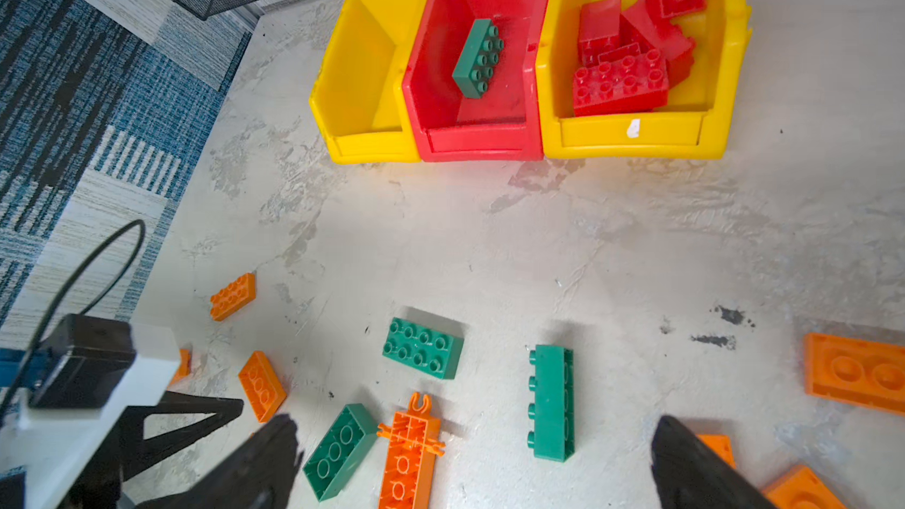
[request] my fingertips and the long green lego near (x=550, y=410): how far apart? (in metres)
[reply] 0.152 m
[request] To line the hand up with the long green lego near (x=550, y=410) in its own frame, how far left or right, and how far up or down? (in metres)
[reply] right by 0.050 m / down by 0.107 m
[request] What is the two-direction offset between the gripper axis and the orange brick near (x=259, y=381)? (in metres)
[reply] left by 0.219 m / down by 0.208 m
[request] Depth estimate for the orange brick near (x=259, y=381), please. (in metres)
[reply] 0.378 m
